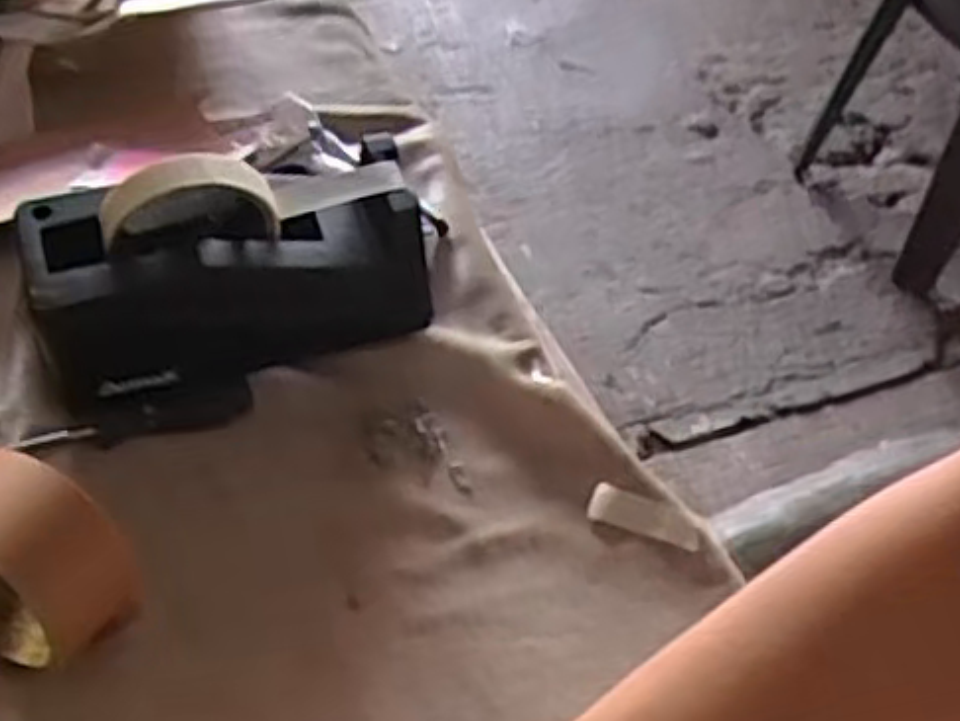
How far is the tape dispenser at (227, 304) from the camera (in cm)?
64.8
